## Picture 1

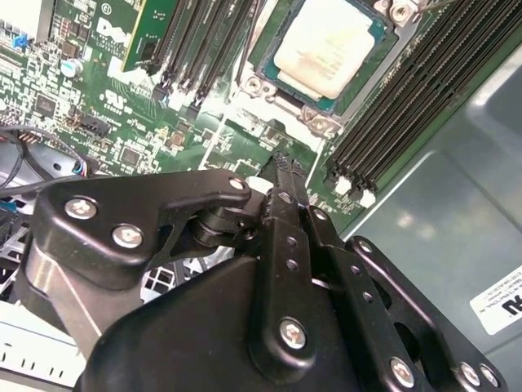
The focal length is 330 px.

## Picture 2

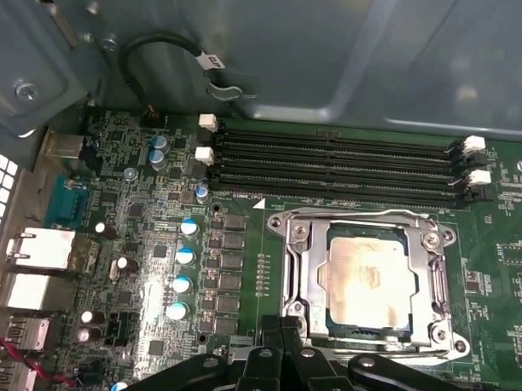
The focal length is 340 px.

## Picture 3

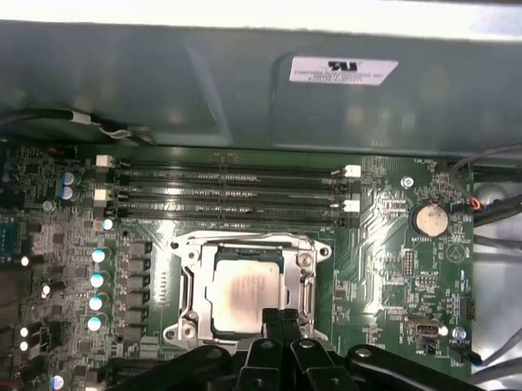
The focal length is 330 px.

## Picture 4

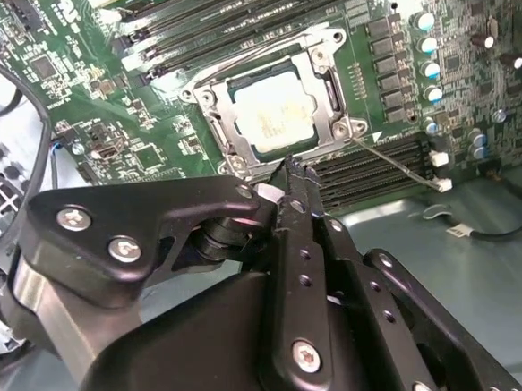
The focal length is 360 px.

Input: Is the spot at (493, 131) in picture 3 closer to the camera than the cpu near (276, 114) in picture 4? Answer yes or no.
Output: yes
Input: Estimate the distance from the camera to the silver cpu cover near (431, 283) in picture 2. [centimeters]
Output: 17
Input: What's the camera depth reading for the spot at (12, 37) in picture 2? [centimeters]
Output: 11
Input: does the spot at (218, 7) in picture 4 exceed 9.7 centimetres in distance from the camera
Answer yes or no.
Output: yes
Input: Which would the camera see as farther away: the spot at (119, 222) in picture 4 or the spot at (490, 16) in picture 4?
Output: spot at (490, 16) in picture 4
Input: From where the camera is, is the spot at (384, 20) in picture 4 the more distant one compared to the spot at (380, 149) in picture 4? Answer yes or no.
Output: no
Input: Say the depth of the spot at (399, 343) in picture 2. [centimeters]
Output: 16
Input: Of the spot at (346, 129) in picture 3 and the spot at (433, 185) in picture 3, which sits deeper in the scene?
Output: spot at (433, 185) in picture 3
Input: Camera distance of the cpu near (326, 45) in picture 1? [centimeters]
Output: 17
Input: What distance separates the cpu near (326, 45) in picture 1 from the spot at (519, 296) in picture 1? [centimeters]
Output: 14
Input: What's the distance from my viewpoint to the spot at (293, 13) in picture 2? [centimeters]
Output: 14
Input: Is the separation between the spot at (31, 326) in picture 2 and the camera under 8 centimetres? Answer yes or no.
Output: no
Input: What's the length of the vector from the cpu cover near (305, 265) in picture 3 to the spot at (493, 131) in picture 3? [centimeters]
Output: 12
